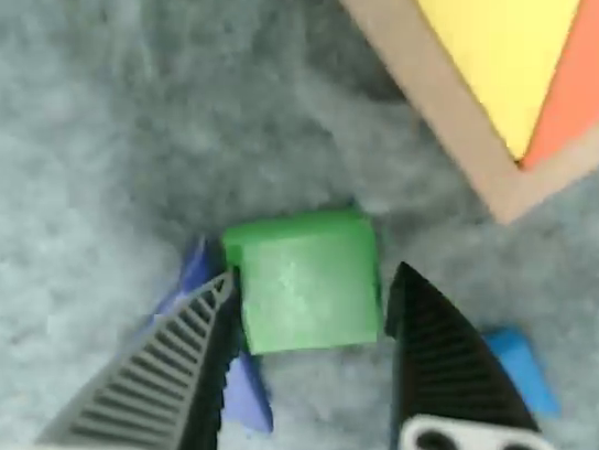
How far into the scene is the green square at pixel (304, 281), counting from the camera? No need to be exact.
13 cm
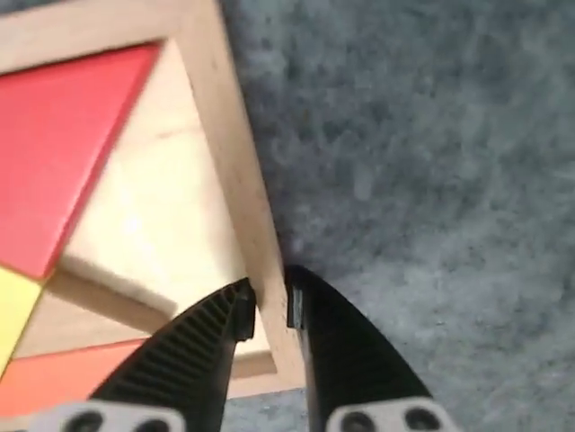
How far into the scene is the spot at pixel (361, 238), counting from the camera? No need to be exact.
11 cm
